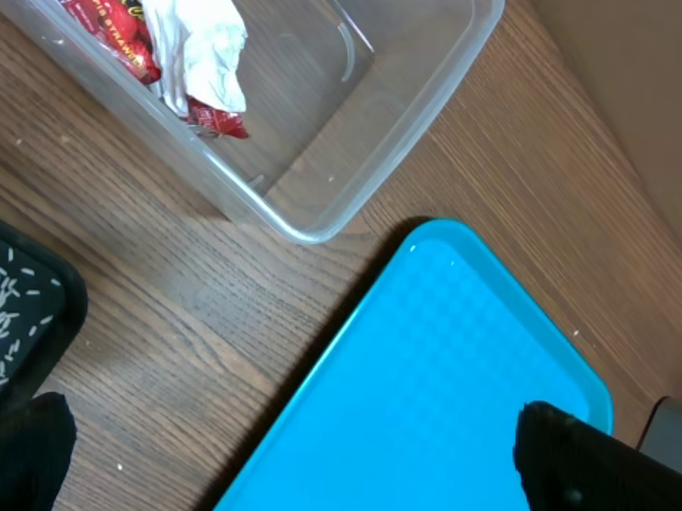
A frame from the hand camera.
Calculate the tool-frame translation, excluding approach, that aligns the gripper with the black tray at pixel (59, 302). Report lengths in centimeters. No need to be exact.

To line the gripper up with the black tray at pixel (59, 302) in its own frame, it should move 12cm left and 6cm down.

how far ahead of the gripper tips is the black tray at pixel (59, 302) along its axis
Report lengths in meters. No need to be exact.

0.13m ahead.

